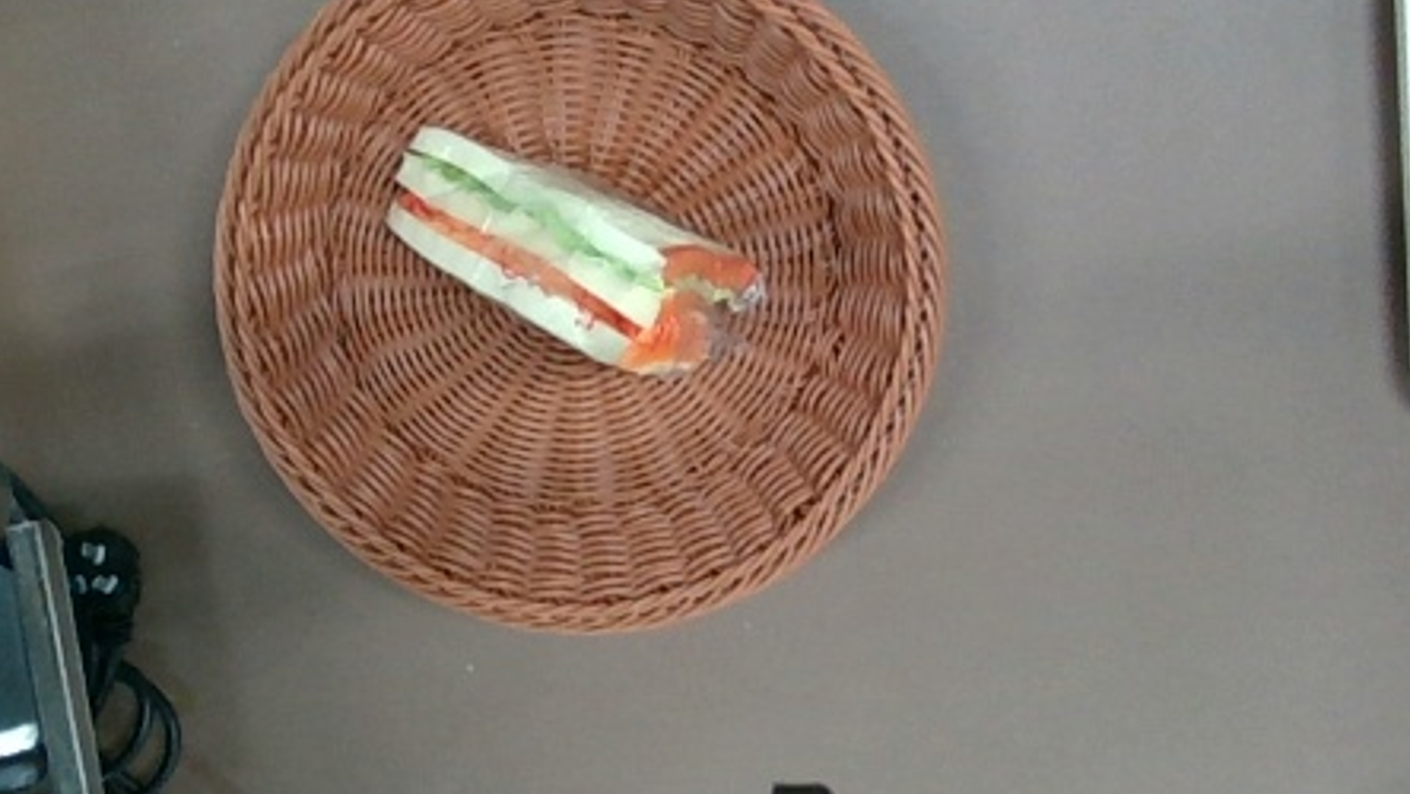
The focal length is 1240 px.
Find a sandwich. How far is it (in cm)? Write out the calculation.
Location: (566, 252)
Endpoints: (538, 325), (599, 192)
Apparent size = sqrt((599 - 538)^2 + (325 - 192)^2) = 146 px
Real size ≈ 5.3 cm
Depth = focal length * real size / apparent size = 1240 * 5.3 / 146 = 45.0 cm
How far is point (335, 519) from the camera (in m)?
0.517
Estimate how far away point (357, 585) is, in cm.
58.5
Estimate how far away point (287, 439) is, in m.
0.511
